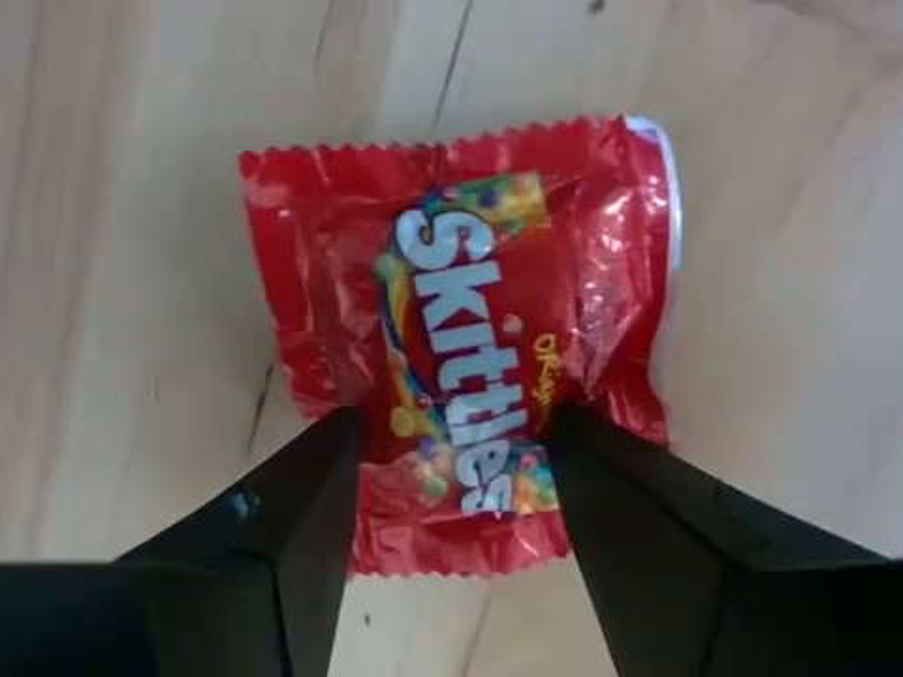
Determine the left-right offset of the bright red candy packet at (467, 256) from the fingertips. (in metres) Tell me briefly.

Something like 0.002 m to the left.

In the wrist cam, what up/down offset separates the end effector's pointing axis from the bright red candy packet in metres? Tell me briefly.

0.034 m up in the tool frame.

